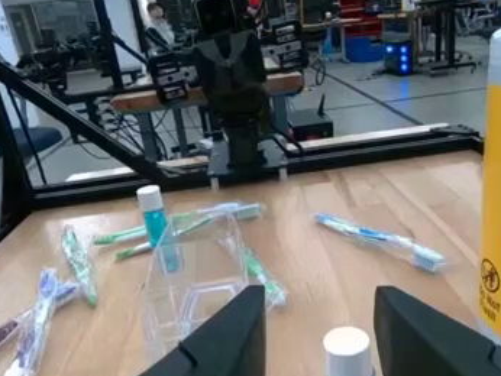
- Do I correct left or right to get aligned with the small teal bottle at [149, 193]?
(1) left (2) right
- 1
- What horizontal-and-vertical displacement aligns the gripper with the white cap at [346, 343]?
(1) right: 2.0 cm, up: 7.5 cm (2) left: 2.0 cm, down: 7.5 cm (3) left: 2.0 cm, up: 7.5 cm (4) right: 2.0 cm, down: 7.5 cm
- 4
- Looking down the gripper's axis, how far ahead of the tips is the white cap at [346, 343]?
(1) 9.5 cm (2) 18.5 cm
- 1
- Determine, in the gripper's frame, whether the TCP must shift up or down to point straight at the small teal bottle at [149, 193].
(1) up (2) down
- 2
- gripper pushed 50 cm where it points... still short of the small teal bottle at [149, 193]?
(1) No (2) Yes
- 1
